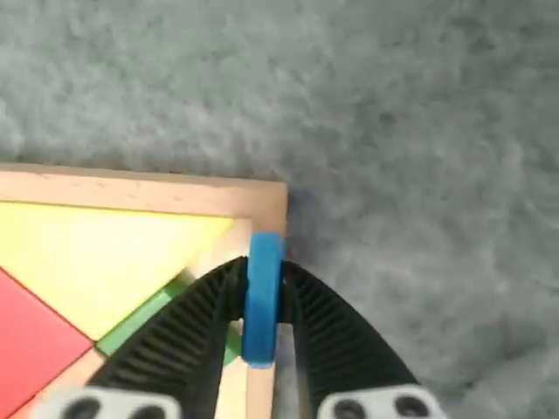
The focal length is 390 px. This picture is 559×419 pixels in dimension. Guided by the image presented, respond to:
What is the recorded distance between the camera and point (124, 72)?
11.6 cm

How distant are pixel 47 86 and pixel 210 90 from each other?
4.9 cm

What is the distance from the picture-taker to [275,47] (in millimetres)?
112

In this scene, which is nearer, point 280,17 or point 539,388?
point 280,17

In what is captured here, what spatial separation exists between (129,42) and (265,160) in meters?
0.051

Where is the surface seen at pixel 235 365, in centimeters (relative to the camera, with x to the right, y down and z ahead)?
(-2.0, 5.8, 14.7)

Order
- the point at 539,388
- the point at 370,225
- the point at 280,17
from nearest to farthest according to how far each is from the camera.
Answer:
1. the point at 280,17
2. the point at 370,225
3. the point at 539,388

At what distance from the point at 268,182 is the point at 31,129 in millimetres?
75

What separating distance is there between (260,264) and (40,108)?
0.268 ft

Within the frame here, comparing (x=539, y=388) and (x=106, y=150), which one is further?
(x=539, y=388)

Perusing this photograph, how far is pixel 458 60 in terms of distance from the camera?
0.113 meters

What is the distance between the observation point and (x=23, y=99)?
0.119m

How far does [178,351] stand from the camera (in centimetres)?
8.8

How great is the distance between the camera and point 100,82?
0.382ft

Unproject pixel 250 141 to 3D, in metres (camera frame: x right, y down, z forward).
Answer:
(-0.012, -0.021, 0.121)

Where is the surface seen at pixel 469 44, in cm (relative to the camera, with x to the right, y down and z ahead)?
(5.1, -4.6, 11.1)

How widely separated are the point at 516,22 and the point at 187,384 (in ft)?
0.407

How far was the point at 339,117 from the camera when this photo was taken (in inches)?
4.66

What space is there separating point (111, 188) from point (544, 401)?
0.582 ft

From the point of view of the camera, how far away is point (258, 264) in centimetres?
11.5

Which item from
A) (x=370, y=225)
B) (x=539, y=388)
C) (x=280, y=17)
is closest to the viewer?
(x=280, y=17)

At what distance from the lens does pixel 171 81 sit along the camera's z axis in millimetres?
116
